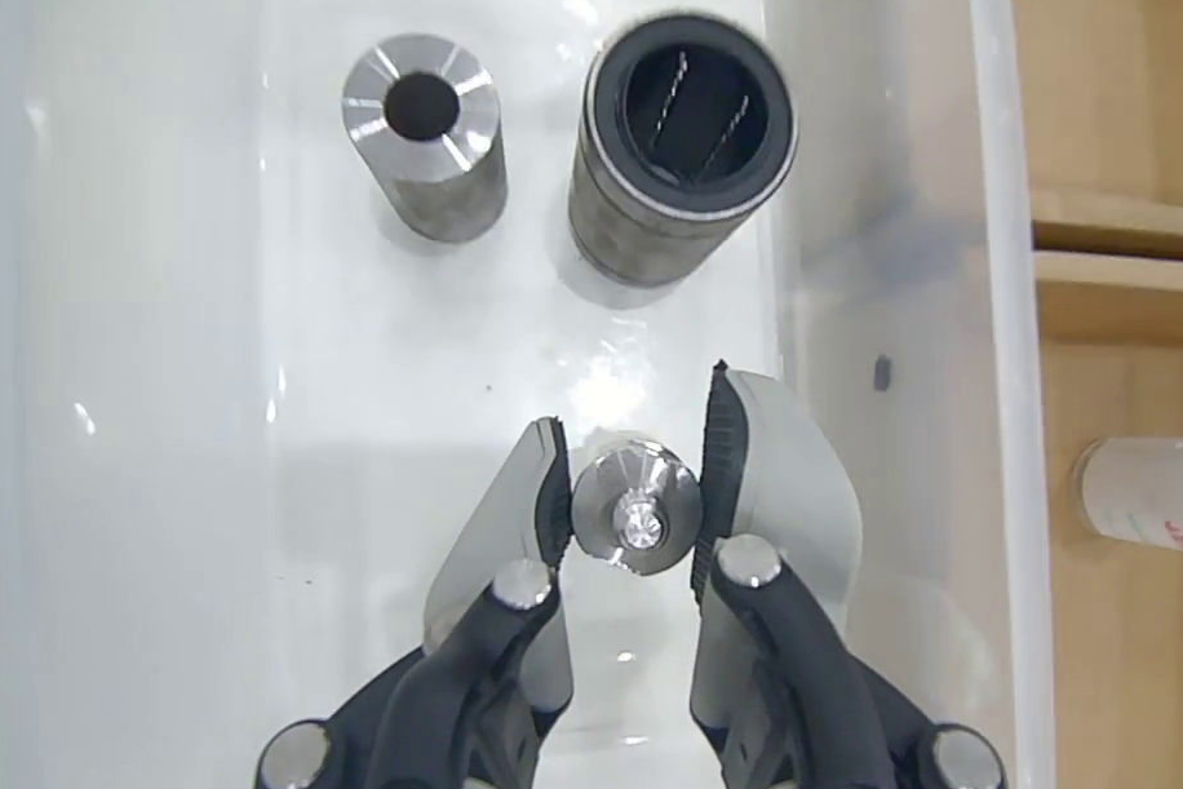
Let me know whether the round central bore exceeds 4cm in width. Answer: no
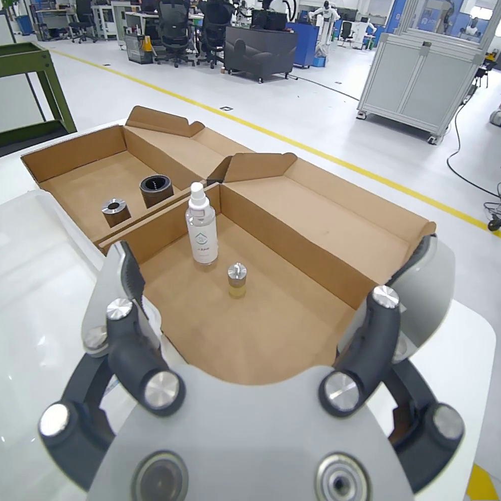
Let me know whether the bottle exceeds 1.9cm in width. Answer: yes
